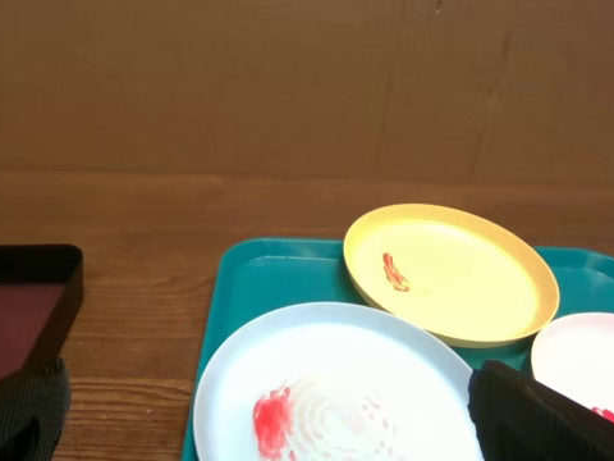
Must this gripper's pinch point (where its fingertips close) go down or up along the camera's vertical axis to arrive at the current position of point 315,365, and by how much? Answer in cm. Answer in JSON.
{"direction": "down", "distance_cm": 6.5}

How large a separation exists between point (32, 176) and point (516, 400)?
2.163ft

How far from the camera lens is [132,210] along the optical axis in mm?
499

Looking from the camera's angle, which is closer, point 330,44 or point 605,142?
point 330,44

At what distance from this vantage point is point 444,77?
57.7 cm

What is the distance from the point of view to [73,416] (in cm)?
25.6

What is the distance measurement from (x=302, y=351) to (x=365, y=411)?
6.3 cm

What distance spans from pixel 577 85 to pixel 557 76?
34 millimetres

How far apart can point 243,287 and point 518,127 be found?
474 mm

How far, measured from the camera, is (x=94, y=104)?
0.560 meters

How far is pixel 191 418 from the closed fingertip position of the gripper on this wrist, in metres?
0.186

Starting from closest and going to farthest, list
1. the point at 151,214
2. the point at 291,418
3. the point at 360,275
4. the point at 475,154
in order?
the point at 291,418, the point at 360,275, the point at 151,214, the point at 475,154

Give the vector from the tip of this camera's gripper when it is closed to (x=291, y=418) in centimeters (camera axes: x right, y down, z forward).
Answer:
(-0.1, 8.7, 17.2)

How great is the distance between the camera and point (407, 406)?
0.927ft

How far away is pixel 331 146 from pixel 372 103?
8.2cm

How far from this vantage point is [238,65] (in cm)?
55.1

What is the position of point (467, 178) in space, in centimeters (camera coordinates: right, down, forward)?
(24.1, -7.8, 65.0)

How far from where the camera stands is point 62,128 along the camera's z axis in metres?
0.574

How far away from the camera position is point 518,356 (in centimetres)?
33.5

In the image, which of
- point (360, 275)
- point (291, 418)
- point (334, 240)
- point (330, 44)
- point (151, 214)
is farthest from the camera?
point (330, 44)

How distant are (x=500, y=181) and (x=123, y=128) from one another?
0.567 meters

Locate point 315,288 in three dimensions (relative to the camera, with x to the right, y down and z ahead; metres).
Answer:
(0.007, 0.054, 0.388)

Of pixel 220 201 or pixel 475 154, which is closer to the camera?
pixel 220 201

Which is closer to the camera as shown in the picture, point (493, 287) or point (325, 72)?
point (493, 287)

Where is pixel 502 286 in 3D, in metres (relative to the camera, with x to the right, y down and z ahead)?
(0.179, 0.051, 0.399)

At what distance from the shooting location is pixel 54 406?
0.276 ft

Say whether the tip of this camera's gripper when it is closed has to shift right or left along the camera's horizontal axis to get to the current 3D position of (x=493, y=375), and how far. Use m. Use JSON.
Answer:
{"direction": "right", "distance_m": 0.049}
